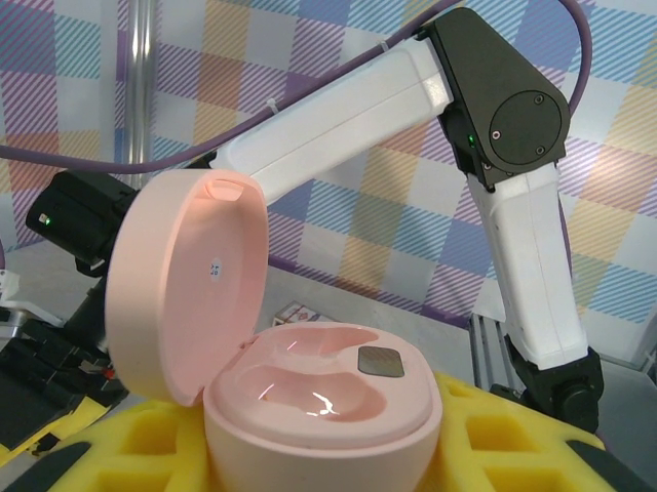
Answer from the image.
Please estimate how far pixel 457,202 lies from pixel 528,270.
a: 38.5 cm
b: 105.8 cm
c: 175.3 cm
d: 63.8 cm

a

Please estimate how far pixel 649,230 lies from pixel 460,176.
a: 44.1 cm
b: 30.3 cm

b

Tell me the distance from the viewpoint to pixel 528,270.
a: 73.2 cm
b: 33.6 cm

b

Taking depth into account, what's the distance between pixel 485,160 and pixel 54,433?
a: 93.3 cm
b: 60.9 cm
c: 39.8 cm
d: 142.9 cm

c

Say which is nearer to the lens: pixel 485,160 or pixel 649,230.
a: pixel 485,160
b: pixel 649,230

a

